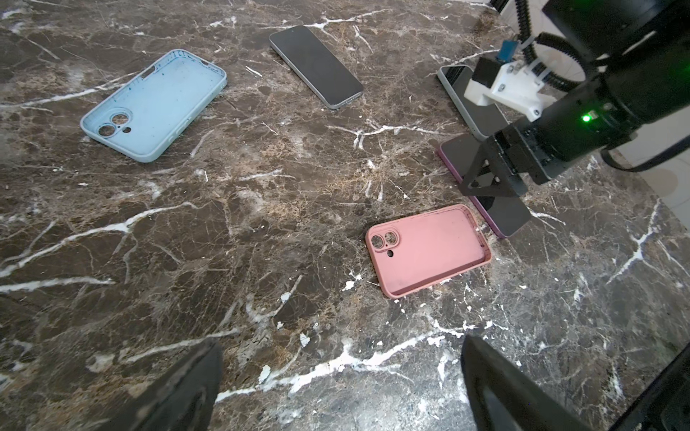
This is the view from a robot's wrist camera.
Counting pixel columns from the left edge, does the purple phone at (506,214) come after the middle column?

yes

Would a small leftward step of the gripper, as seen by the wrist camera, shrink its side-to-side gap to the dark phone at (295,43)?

yes

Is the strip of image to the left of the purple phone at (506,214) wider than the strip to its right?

yes

